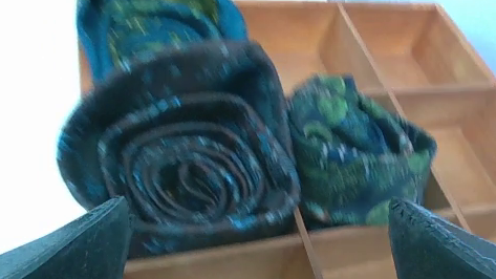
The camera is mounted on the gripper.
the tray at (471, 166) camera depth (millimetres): 308
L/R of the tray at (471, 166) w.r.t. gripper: right
